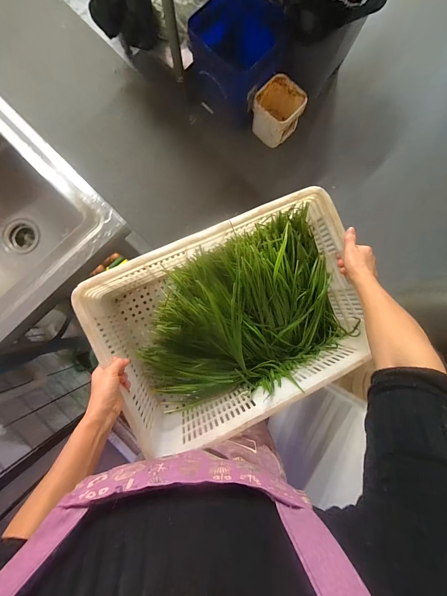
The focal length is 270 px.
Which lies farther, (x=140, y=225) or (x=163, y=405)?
(x=140, y=225)

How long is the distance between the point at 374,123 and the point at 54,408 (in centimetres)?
200.6

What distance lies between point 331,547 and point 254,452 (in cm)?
37.1

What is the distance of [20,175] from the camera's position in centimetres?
98.6

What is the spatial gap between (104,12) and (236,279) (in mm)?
1691

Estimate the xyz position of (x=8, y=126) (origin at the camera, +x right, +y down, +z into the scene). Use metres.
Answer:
(-0.506, -0.405, 0.633)

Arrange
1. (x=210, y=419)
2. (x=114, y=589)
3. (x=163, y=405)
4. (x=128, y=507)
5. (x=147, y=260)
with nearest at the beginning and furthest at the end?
(x=114, y=589) < (x=128, y=507) < (x=147, y=260) < (x=210, y=419) < (x=163, y=405)

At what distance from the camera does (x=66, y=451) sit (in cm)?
42.0

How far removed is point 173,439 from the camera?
620mm

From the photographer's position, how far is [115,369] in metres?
0.51

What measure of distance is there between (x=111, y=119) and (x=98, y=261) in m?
1.32

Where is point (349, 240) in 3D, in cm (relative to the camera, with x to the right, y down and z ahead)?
(28.4, -13.0, 60.4)

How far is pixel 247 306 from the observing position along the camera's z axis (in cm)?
64.5

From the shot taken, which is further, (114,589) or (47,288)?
(47,288)

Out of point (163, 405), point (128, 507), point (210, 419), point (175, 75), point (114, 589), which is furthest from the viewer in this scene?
point (175, 75)

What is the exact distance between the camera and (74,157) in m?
1.60

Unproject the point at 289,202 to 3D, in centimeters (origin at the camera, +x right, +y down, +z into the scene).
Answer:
(15.3, -22.3, 62.5)

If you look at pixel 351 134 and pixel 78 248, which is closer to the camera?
pixel 78 248

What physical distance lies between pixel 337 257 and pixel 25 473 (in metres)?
0.94

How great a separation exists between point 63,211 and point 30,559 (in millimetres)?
1100

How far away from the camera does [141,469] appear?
0.31 m

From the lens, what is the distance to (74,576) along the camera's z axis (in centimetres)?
20.6

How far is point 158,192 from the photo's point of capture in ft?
5.46
